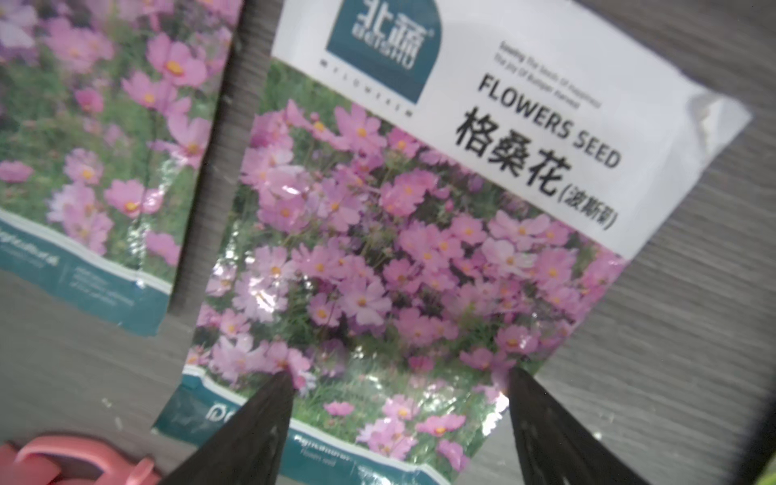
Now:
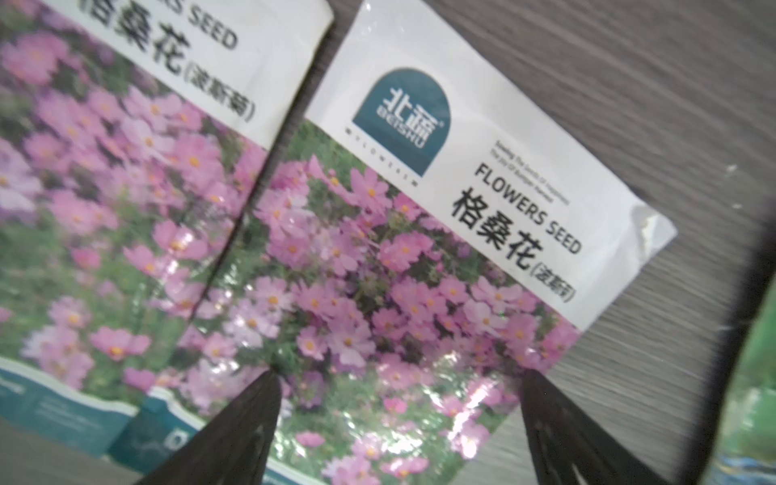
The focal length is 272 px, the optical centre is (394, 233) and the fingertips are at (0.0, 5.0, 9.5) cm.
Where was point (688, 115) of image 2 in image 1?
out of view
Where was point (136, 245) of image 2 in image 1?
[133, 73]
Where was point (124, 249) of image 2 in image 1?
[123, 81]
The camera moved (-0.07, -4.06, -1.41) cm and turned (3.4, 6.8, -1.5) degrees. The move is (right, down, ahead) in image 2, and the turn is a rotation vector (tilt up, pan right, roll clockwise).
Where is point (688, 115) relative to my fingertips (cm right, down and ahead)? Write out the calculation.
In image 1: out of view, so can't triangulate
Estimated depth ≈ 8.0 cm
Right of the camera ≈ 8.7 cm
Down from the camera ≈ -3.3 cm
Offset = (right, down, depth) − fingertips = (8.7, -3.3, 8.0) − (0.0, 5.0, 9.5) = (8.7, -8.3, -1.5) cm
Between the fingers? no
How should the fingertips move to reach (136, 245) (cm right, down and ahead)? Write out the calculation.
In image 1: (133, 73)
Lens distortion: small
Corrected for the turn = (133, 73) rotated by (-3.4, -6.8, 1.5) degrees = (79, 67)
Parallax in y = 67 − 245 = -178 px
Pixels from centre = 67 − 233 = -166 px
Depth = (focal length × move down − pixels from centre × move ahead) ÷ parallax = (272 × (-4.06) − (-166) × (-1.41)) ÷ (-178) = (-1104.32 − 234.06) ÷ (-178) = -1338.38 ÷ (-178) = 7.5 cm
Right of the camera = (x − centre x) × depth ÷ focal length = (136 − 394) × 7.5 ÷ 272 = -7.1 cm
Down from the camera = (y − centre y) × depth ÷ focal length = (245 − 233) × 7.5 ÷ 272 = 0.3 cm
Offset = (right, down, depth) − fingertips = (-7.1, 0.3, 7.5) − (0.0, 5.0, 9.5) = (-7.1, -4.7, -2.0) cm
Between the fingers? no
